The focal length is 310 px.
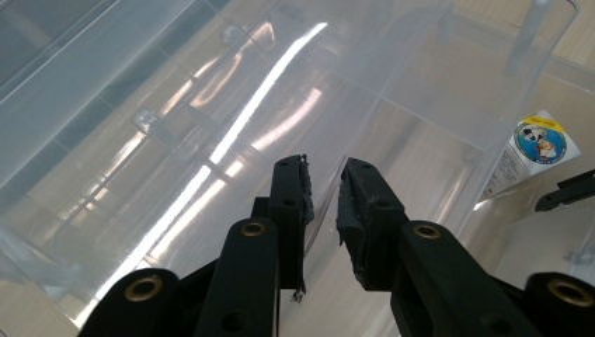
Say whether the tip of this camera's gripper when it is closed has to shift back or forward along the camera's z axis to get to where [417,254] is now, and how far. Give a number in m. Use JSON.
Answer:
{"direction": "back", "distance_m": 0.048}

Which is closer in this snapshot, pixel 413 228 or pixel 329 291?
pixel 413 228

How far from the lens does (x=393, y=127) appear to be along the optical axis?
12.53 inches

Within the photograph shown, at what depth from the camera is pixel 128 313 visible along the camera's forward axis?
0.052 meters

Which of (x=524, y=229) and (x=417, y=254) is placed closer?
(x=417, y=254)

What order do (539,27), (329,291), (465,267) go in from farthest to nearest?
(539,27) → (329,291) → (465,267)

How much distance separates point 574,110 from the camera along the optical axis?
0.320 meters

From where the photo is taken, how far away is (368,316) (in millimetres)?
262

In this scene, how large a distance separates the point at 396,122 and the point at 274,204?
0.888 feet

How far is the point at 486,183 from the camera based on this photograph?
0.275 m

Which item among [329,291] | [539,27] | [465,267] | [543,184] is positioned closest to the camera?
[465,267]

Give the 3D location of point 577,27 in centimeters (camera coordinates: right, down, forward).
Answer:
(33.0, -16.7, 35.8)

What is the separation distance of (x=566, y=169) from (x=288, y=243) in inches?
13.52

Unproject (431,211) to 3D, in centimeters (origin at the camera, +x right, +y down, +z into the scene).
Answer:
(12.6, 4.0, 28.7)

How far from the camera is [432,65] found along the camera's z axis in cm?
34.0

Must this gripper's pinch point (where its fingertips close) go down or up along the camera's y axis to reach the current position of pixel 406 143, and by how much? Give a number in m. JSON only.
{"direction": "up", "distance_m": 0.033}

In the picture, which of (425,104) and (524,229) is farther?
(425,104)

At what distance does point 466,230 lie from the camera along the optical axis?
0.926 ft

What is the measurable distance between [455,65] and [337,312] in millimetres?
287

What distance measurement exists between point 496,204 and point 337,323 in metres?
0.186

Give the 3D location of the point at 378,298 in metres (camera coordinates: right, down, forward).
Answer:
(0.071, 0.114, 0.266)

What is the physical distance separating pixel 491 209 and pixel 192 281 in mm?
304

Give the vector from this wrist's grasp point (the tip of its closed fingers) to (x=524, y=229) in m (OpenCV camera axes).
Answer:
(0.197, 0.048, 0.162)

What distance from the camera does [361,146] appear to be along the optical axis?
311 millimetres

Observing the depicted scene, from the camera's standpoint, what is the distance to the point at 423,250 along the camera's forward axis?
2.62 inches

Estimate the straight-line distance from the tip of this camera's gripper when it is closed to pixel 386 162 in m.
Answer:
0.205
